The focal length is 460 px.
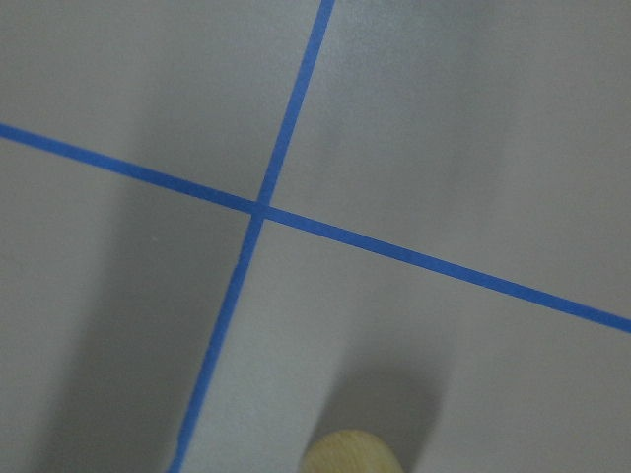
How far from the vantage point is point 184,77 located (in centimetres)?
33.8

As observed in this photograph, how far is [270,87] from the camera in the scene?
340mm

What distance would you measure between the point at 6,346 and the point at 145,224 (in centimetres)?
13.4

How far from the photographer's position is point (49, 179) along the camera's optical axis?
33.4 centimetres

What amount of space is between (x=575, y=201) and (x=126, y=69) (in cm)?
35.2

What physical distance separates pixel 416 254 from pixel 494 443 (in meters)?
0.156

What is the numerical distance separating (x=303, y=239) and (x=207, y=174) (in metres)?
0.086

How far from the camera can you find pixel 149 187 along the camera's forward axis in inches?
13.24

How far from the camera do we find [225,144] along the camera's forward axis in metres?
0.338

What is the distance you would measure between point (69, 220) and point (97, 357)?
4.04 inches

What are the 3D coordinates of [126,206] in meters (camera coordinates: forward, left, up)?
(0.336, 0.140, 0.021)

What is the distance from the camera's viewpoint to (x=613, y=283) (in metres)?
0.350

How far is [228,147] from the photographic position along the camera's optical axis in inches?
13.32

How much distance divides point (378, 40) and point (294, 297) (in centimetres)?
20.3

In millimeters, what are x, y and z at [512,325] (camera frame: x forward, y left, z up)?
(347, -149, -69)

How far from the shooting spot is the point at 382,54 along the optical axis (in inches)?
13.52

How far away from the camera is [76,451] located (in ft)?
1.090

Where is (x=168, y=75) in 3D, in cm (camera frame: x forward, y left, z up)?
(33.7, 11.0, 11.8)
